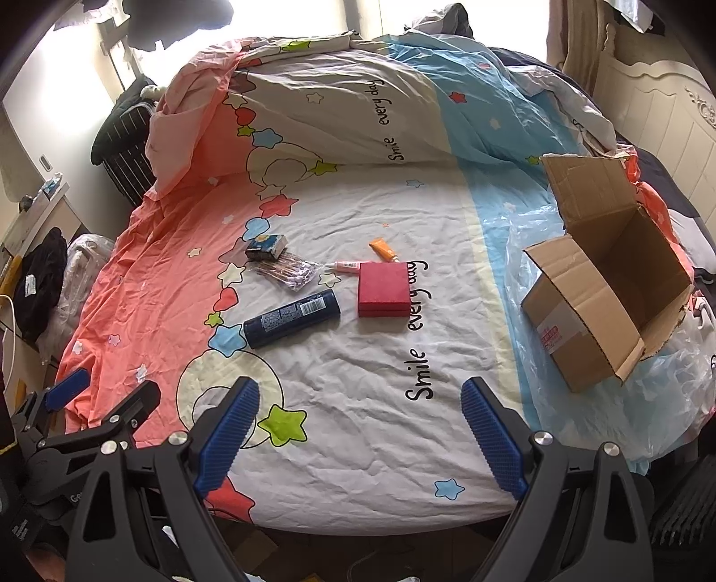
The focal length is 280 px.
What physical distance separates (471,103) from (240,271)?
566 millimetres

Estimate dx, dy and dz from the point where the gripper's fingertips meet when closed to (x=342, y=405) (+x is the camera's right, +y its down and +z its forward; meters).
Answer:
(-0.021, 0.085, 0.192)

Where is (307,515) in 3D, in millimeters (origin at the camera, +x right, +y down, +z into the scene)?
(-62, 251, 256)

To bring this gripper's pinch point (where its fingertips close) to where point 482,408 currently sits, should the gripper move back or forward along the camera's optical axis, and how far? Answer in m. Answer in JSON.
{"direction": "back", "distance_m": 0.032}

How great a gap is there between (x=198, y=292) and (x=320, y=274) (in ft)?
0.755

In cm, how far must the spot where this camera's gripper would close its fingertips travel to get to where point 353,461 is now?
21.5

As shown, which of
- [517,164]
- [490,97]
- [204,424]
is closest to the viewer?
[204,424]

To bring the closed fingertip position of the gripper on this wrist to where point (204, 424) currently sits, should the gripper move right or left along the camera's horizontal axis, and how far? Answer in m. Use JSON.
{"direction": "left", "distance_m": 0.058}

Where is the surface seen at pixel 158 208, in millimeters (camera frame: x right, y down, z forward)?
(-542, -264, 564)

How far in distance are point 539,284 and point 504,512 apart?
0.968 ft

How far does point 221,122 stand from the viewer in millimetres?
455

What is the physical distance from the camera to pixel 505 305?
1.175 ft

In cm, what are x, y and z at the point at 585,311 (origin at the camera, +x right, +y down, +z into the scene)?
(18.1, 0.4, 16.4)

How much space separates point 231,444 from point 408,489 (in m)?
0.257

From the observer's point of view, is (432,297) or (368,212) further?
(368,212)

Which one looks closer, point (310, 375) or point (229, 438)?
point (229, 438)

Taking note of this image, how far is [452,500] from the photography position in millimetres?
248

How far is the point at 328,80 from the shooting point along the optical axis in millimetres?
437

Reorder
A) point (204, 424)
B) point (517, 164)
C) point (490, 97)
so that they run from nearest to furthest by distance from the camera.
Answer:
point (204, 424)
point (490, 97)
point (517, 164)

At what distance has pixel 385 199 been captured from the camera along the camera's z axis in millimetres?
499

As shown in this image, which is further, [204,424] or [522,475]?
[204,424]

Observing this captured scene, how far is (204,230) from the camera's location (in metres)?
0.521

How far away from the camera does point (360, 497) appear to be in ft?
0.863

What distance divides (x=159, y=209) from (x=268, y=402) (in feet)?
2.023

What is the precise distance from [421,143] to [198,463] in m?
0.611

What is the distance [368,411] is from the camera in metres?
0.315

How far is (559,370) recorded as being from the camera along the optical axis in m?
0.299
